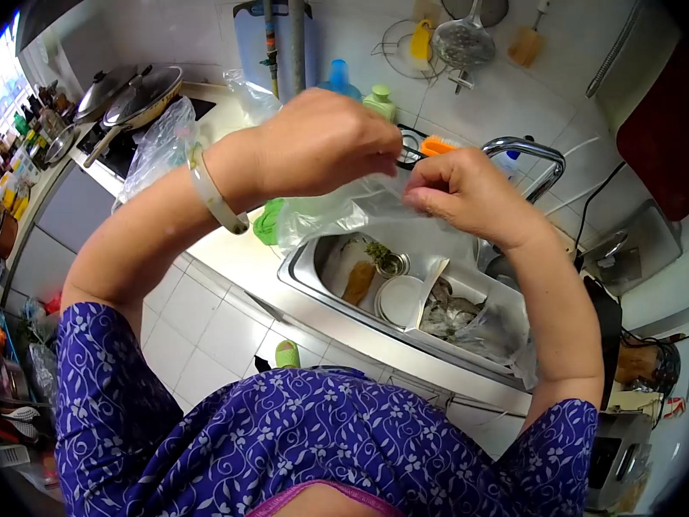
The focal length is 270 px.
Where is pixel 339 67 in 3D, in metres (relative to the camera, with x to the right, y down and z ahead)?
(-0.010, -0.438, 0.493)

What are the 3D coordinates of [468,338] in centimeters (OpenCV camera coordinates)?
(23.8, 15.6, 45.4)

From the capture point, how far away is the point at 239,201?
0.170 meters

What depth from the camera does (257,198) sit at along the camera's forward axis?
0.573ft

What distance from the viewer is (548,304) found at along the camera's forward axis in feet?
0.604

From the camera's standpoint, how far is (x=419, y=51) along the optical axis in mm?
404

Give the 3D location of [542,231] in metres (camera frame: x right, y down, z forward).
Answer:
(0.159, -0.021, 0.167)

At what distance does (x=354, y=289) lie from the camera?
0.729 meters

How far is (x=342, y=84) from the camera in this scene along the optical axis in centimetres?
52.4

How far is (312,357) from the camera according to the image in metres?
1.203

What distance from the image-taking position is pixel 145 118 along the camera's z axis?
53.3 cm

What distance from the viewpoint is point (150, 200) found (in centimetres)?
14.5
